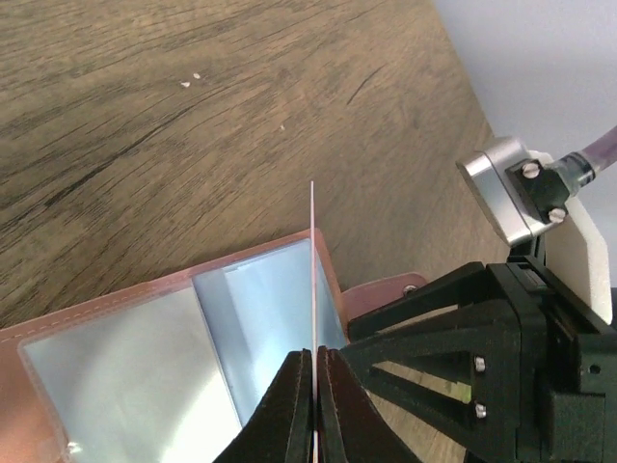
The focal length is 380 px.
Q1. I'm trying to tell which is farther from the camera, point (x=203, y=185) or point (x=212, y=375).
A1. The more distant is point (x=203, y=185).

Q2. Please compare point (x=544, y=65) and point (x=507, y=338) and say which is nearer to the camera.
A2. Point (x=507, y=338), it seems.

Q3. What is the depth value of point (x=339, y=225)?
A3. The depth is 9.1 in.

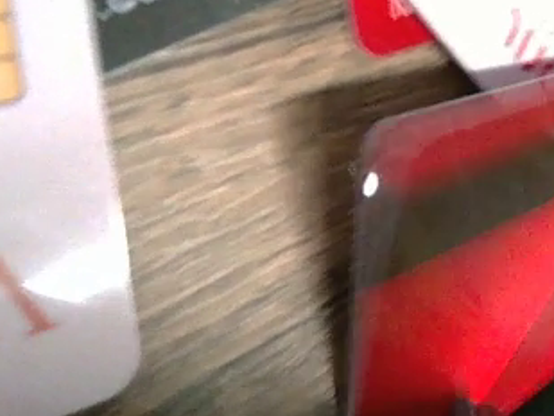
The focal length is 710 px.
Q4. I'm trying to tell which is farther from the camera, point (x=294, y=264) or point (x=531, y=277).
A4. The more distant is point (x=531, y=277).

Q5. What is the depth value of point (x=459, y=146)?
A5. The depth is 2.8 in.

